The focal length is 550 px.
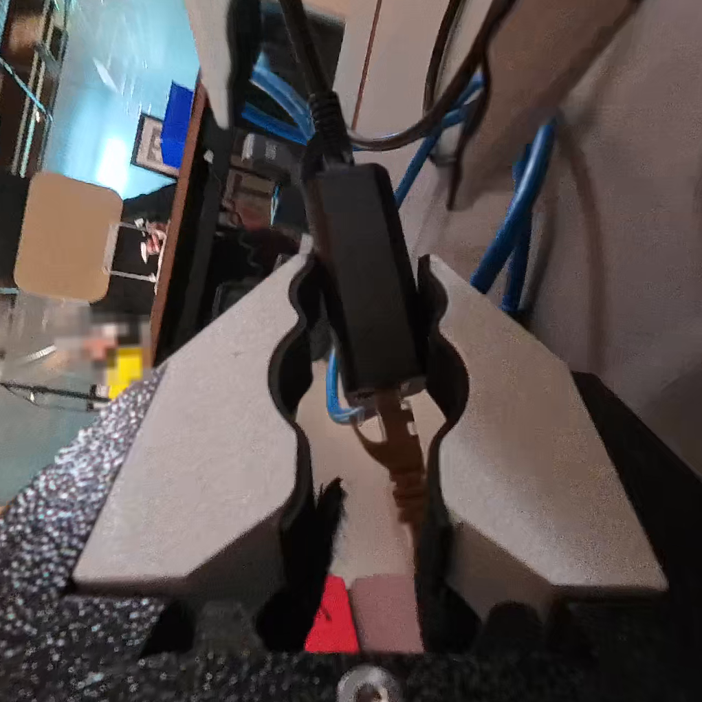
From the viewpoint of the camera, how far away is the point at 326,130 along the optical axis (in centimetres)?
13.6

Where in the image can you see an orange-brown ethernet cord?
(400, 449)

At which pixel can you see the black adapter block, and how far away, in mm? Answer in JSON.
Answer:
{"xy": [368, 284], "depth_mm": 123}

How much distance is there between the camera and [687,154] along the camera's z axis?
0.429 feet

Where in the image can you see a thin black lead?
[461,56]

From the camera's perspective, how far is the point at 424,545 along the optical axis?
8.1 cm

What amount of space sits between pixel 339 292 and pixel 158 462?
58 millimetres

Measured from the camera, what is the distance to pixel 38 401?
363.0 centimetres

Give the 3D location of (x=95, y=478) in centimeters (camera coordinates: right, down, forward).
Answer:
(-3.4, 1.7, 7.7)

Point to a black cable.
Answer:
(311, 63)

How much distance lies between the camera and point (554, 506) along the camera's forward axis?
2.86 inches

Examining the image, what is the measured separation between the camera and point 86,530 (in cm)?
7.1

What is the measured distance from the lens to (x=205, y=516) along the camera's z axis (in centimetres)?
7.2

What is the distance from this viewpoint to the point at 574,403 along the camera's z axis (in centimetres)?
8.8

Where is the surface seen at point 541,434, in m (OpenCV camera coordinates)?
(0.028, 0.012, 0.083)
